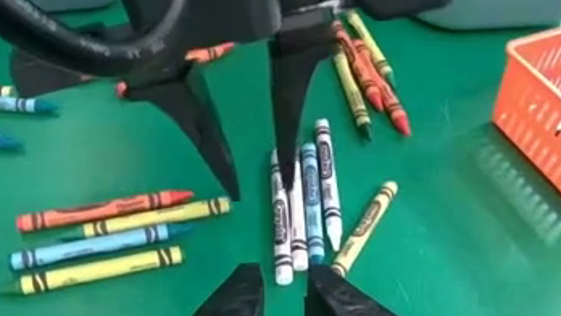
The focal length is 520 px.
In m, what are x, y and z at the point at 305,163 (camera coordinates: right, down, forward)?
(0.014, 0.004, 0.311)

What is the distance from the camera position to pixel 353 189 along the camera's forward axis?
31.2 cm

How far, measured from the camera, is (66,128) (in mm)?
312

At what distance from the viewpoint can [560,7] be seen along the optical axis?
16.77 inches

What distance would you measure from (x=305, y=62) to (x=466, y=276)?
14.7 centimetres

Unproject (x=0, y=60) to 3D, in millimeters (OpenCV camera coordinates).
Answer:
(-187, -65, 343)

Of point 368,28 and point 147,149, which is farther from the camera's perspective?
point 368,28

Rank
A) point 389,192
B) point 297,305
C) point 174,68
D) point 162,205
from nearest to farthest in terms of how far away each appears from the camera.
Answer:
point 174,68 < point 297,305 < point 162,205 < point 389,192

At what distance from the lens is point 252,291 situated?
0.089m

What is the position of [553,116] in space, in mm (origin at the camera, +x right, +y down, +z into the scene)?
(154, -23, 311)

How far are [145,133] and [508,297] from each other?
22.4 centimetres

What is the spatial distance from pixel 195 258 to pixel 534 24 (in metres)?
0.339

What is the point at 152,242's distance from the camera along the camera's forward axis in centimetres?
26.7

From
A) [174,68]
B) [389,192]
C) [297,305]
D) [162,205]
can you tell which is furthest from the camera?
[389,192]

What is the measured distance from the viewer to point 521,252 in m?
0.299

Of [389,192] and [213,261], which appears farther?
[389,192]

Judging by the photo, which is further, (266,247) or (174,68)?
(266,247)

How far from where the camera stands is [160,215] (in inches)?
10.77

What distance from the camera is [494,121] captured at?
36.7 cm

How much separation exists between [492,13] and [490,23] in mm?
11

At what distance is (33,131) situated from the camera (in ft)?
1.006

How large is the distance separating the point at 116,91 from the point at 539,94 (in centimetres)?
25.4

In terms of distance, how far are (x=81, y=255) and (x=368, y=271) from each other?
0.486ft
